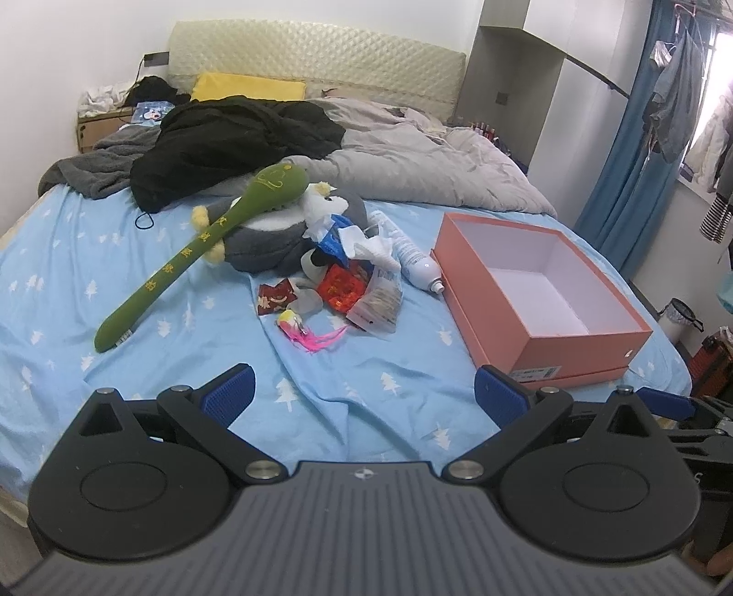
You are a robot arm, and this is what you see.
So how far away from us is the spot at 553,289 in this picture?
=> About 0.701 meters from the camera.
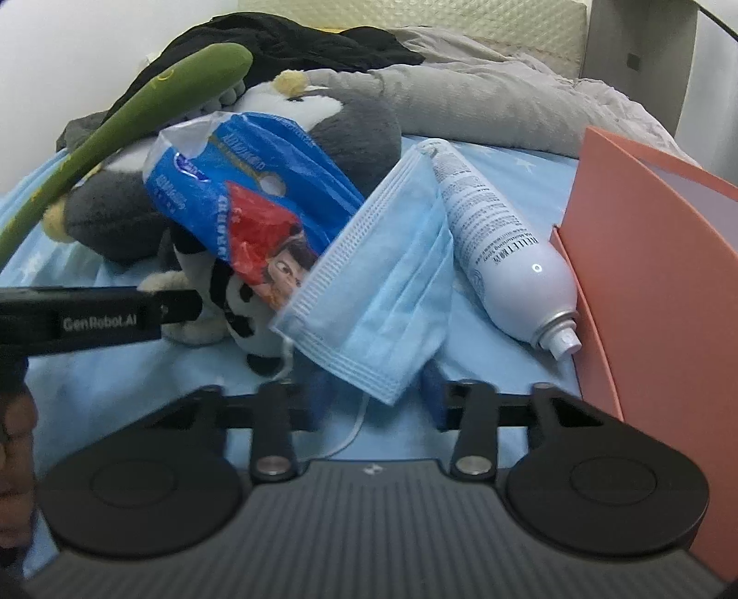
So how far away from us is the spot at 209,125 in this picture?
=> About 0.150 meters from the camera.
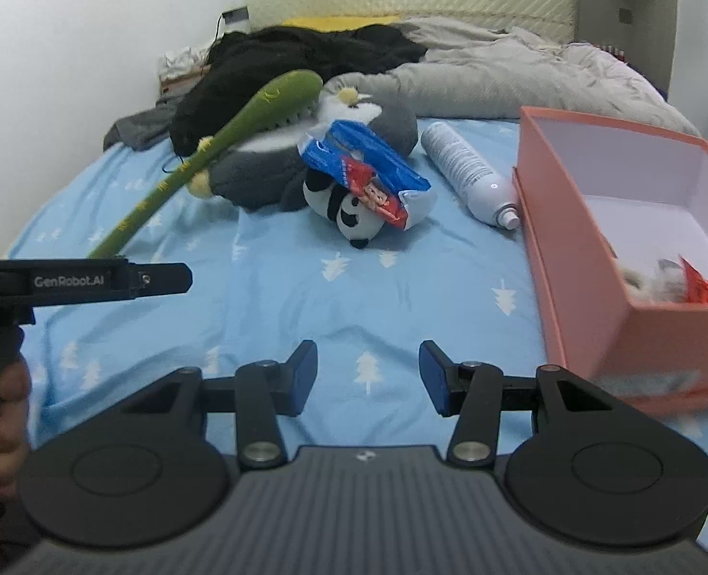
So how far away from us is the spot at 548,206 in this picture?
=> About 0.268 meters from the camera.
